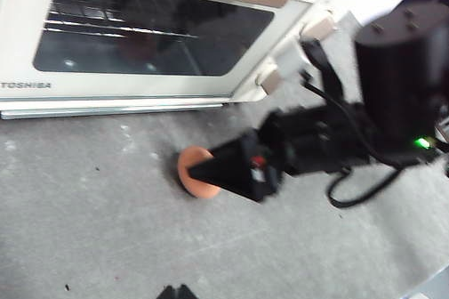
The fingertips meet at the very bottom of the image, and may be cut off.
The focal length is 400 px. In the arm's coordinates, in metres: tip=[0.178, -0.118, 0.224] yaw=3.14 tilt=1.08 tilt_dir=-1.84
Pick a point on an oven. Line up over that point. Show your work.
Oven: pixel (12, 69)
Going straight down, the gripper lands: below the image
Offset right in the image ≈ -0.082 m
Offset up in the image ≈ 0.212 m
Image right, in the arm's axes = (cos(yaw), sin(yaw)) = (cos(3.14), sin(3.14)) = (-1.000, 0.002)
Image up, in the arm's axes = (-sin(yaw), cos(yaw)) = (-0.002, -1.000)
Move = offset right * image right + offset up * image up = -0.082 * (-1.000, 0.002) + 0.212 * (-0.002, -1.000) = (0.082, -0.212) m
Goal = tip + move = (0.178, -0.118) + (0.082, -0.212) = (0.260, -0.330) m
Length of the move = sqrt(0.082^2 + (-0.212)^2) = 0.227 m
Lined up to begin with (within 0.02 m)? 0.227 >= 0.02, so no
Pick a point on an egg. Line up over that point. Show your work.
Egg: pixel (187, 161)
Going straight down, the gripper lands: below the image
Offset right in the image ≈ 0.096 m
Offset up in the image ≈ 0.239 m
Image right, in the arm's axes = (cos(yaw), sin(yaw)) = (cos(3.14), sin(3.14)) = (-1.000, 0.002)
Image up, in the arm's axes = (-sin(yaw), cos(yaw)) = (-0.002, -1.000)
Move = offset right * image right + offset up * image up = 0.096 * (-1.000, 0.002) + 0.239 * (-0.002, -1.000) = (-0.096, -0.239) m
Goal = tip + move = (0.178, -0.118) + (-0.096, -0.239) = (0.082, -0.357) m
Length of the move = sqrt((-0.096)^2 + (-0.239)^2) = 0.258 m
Lined up to begin with (within 0.02 m)? 0.258 >= 0.02, so no
